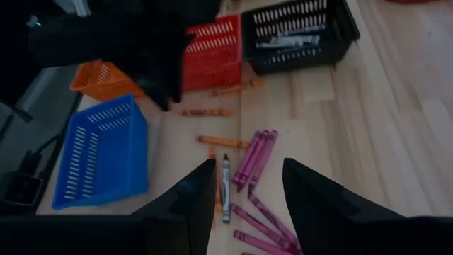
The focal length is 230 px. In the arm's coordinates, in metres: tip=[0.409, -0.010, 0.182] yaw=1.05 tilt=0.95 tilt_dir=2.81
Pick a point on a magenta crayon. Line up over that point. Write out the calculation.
Magenta crayon: at (287, 234)
Going straight down, the gripper lands at: (279, 227)
Error right in the picture ≈ 0.008 m
Error up in the picture ≈ -0.007 m
Picture right, in the arm's axes = (cos(yaw), sin(yaw)) = (cos(1.05), sin(1.05)) = (0.498, 0.867)
Picture up, in the arm's axes = (-sin(yaw), cos(yaw)) = (-0.867, 0.498)
Move = error right * picture right + error up * picture up = 0.008 * (0.498, 0.867) + (-0.007) * (-0.867, 0.498) = (0.010, 0.003) m
New position = tip + move = (0.409, -0.010) + (0.010, 0.003) = (0.419, -0.007) m
Distance to move = sqrt(0.010^2 + 0.003^2) = 0.010 m
Already lined up (within 0.02 m)? 0.010 < 0.02, so yes
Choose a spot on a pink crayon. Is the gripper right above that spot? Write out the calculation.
Pink crayon: at (266, 151)
Going straight down, the gripper lands at: (279, 227)
Error right in the picture ≈ -0.006 m
Error up in the picture ≈ 0.093 m
Picture right, in the arm's axes = (cos(yaw), sin(yaw)) = (cos(1.05), sin(1.05)) = (0.498, 0.867)
Picture up, in the arm's axes = (-sin(yaw), cos(yaw)) = (-0.867, 0.498)
Move = error right * picture right + error up * picture up = -0.006 * (0.498, 0.867) + 0.093 * (-0.867, 0.498) = (-0.084, 0.041) m
New position = tip + move = (0.409, -0.010) + (-0.084, 0.041) = (0.325, 0.031) m
Distance to move = sqrt((-0.084)^2 + 0.041^2) = 0.093 m
Lined up (within 0.02 m)? 0.093 >= 0.02, so no
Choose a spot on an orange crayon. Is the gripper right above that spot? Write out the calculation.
Orange crayon: at (228, 142)
Going straight down, the gripper lands at: (279, 227)
Error right in the picture ≈ -0.057 m
Error up in the picture ≈ 0.112 m
Picture right, in the arm's axes = (cos(yaw), sin(yaw)) = (cos(1.05), sin(1.05)) = (0.498, 0.867)
Picture up, in the arm's axes = (-sin(yaw), cos(yaw)) = (-0.867, 0.498)
Move = error right * picture right + error up * picture up = -0.057 * (0.498, 0.867) + 0.112 * (-0.867, 0.498) = (-0.125, 0.006) m
New position = tip + move = (0.409, -0.010) + (-0.125, 0.006) = (0.284, -0.004) m
Distance to move = sqrt((-0.125)^2 + 0.006^2) = 0.125 m
Lined up (within 0.02 m)? 0.125 >= 0.02, so no
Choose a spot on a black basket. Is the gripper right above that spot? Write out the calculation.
Black basket: at (290, 16)
Going straight down, the gripper lands at: (279, 227)
Error right in the picture ≈ 0.055 m
Error up in the picture ≈ 0.315 m
Picture right, in the arm's axes = (cos(yaw), sin(yaw)) = (cos(1.05), sin(1.05)) = (0.498, 0.867)
Picture up, in the arm's axes = (-sin(yaw), cos(yaw)) = (-0.867, 0.498)
Move = error right * picture right + error up * picture up = 0.055 * (0.498, 0.867) + 0.315 * (-0.867, 0.498) = (-0.246, 0.205) m
New position = tip + move = (0.409, -0.010) + (-0.246, 0.205) = (0.163, 0.195) m
Distance to move = sqrt((-0.246)^2 + 0.205^2) = 0.320 m
Lined up (within 0.02 m)? 0.320 >= 0.02, so no
